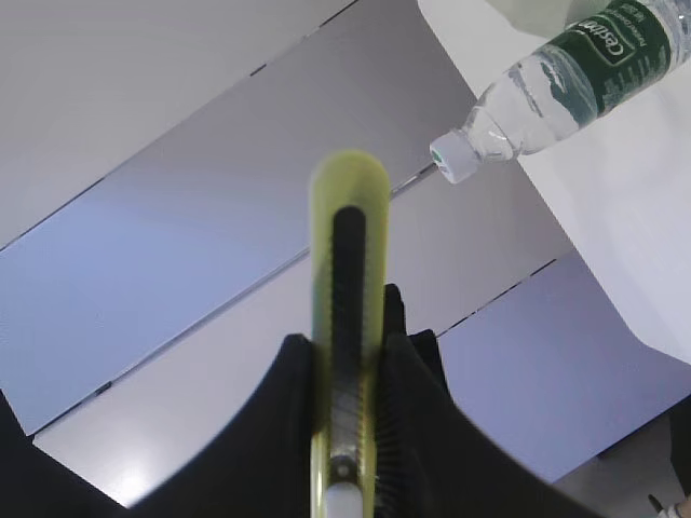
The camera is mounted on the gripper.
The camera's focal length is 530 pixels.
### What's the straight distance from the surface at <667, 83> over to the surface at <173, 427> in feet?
roughly 4.6 feet

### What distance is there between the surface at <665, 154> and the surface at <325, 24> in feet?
roughly 3.6 feet

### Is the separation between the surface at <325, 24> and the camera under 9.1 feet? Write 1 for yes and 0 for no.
1

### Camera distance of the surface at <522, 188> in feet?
roughly 4.7 feet

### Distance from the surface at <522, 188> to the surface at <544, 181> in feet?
roughly 2.3 feet

